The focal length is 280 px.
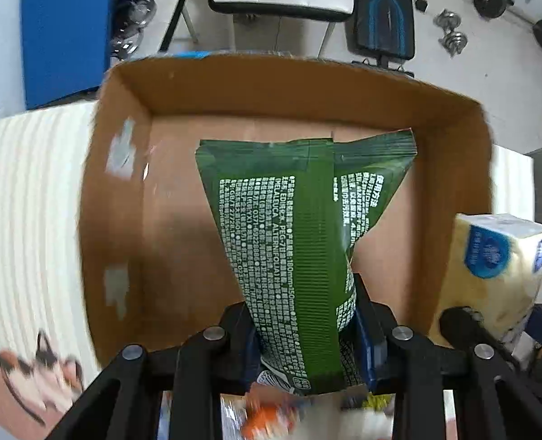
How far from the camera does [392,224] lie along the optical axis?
27.8cm

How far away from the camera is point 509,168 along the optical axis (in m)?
0.30

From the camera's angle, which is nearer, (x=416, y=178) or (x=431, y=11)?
(x=416, y=178)

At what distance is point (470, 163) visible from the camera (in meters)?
0.21

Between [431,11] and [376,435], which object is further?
[431,11]

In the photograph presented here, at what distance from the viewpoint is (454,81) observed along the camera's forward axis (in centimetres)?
101.4

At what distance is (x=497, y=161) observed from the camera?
0.29m

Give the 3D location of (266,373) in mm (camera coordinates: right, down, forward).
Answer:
(-3, 60, 97)

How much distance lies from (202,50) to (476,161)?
1.06 metres

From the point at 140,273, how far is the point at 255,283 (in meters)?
0.22

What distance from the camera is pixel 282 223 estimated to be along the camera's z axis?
0.08 m

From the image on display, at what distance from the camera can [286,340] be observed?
0.09 metres

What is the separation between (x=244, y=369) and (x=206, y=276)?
0.21m

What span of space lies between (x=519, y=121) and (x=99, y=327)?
1.90 meters

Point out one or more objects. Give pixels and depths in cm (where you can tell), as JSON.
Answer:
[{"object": "green wipes pack", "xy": [298, 236], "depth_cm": 7.7}, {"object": "tissue pack", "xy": [502, 263]}, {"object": "open cardboard box", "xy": [122, 182], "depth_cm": 21.5}, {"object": "blue mat", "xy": [64, 23]}]

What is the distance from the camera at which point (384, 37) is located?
0.89 meters

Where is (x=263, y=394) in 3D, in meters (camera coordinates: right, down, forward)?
(-0.014, 0.197, 0.272)

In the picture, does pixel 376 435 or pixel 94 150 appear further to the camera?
pixel 376 435
